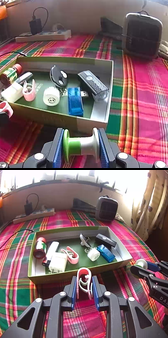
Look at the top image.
Between the surface at 96,97 and the pink clip at 4,108, how far is it in cm?
=> 13.8 cm
When you look at this picture and think about how far things are from the camera, which would you say is nearer, the pink clip at 4,108 or the surface at 112,96?
=> the pink clip at 4,108
If I'm looking through this camera, how far away is the surface at 59,22 in cm?
=> 54.5 cm
Could you figure out which of the surface at 53,164 and the surface at 96,97 is farther away?
=> the surface at 96,97
Distance between the surface at 53,164 and the surface at 112,96 please
Answer in cm.
=> 18.0 cm
